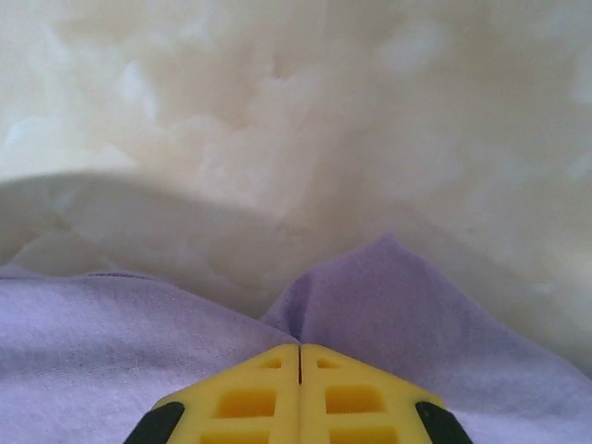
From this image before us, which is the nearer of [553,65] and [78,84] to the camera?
[553,65]

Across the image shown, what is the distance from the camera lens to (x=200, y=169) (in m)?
0.111

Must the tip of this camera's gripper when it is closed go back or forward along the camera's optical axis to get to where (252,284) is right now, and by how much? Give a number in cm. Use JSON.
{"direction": "forward", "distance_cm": 2.1}

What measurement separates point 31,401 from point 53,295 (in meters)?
0.038

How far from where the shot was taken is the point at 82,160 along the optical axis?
11.6 centimetres

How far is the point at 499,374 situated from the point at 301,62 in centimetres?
10.3

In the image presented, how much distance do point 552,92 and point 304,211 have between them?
0.072m

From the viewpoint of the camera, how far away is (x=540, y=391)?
9.8cm

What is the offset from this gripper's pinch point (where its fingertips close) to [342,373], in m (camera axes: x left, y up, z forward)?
(-0.009, 0.005, -0.019)

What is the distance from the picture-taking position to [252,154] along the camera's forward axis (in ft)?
0.352

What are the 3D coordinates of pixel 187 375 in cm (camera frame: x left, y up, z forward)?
(3.3, -4.5, 10.9)

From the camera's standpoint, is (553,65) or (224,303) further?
(224,303)

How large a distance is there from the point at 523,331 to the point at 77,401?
0.140m

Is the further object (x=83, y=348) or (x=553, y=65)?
(x=83, y=348)

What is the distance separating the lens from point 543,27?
91 mm

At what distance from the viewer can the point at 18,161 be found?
0.392 ft

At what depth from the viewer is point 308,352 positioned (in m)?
0.085

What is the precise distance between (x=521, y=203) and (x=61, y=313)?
0.140m

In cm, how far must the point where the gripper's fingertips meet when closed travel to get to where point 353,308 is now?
2.3

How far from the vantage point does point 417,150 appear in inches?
3.94

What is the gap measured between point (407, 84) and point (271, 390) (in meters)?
0.083

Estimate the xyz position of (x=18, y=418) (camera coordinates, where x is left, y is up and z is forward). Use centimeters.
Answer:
(9.2, -6.4, 12.0)

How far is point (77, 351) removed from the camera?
0.375 ft

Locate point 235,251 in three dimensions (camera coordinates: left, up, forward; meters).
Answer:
(0.019, -0.008, 0.113)

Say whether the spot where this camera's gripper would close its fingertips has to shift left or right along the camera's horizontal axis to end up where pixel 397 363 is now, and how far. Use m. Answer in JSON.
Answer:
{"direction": "right", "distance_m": 0.028}
